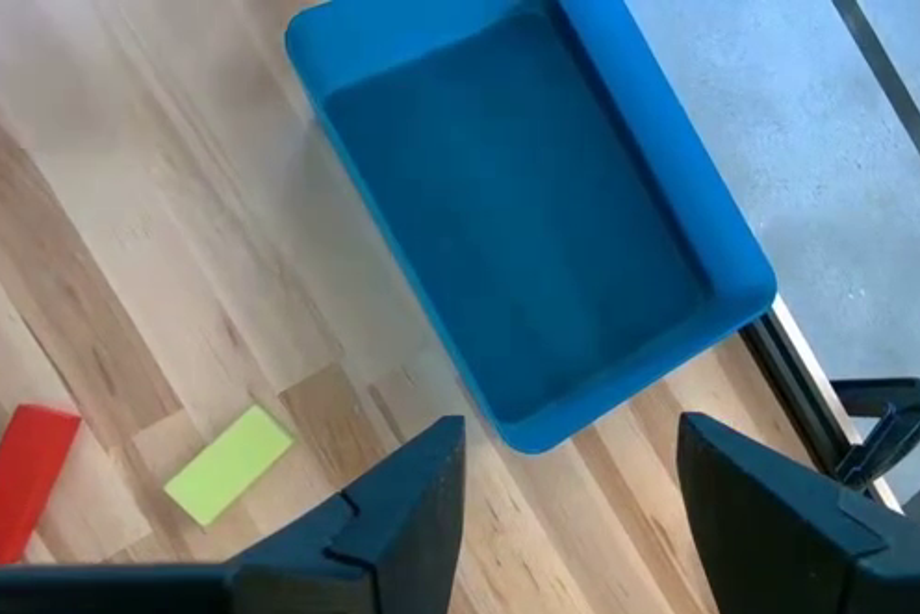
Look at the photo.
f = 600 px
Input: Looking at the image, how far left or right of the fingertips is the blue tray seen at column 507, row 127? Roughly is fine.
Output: left 2 cm
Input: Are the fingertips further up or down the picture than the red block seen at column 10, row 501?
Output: up
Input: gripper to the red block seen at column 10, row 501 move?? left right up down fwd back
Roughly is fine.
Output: left 26 cm, down 12 cm, forward 15 cm
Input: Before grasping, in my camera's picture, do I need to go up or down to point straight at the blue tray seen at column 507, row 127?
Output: up
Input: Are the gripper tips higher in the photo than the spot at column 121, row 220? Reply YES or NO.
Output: NO
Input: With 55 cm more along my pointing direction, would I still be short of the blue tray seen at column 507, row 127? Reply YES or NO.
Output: NO
